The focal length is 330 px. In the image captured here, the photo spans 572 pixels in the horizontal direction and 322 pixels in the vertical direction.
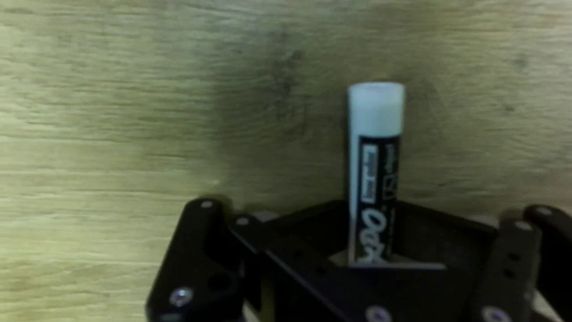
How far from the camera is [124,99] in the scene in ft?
0.412

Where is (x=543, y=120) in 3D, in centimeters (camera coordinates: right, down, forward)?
(10.2, -1.7, 13.2)

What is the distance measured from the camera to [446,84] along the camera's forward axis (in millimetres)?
127

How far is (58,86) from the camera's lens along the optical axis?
12.4 cm

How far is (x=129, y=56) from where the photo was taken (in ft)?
0.398

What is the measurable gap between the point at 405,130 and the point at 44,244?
16.1 centimetres

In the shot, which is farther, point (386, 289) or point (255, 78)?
point (255, 78)

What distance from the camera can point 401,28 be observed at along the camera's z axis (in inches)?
4.76

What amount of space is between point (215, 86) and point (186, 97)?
0.040 feet

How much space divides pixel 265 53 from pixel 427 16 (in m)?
0.061

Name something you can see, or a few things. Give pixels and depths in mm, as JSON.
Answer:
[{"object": "marker", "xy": [376, 156], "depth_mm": 119}]

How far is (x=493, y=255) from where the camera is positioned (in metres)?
0.093

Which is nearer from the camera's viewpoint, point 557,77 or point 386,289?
point 386,289

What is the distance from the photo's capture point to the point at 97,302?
152 millimetres

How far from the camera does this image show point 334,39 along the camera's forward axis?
0.398 ft

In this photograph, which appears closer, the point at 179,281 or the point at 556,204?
the point at 179,281

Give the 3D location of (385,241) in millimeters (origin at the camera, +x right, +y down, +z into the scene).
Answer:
(39, 32, 130)

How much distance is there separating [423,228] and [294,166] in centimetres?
5.4
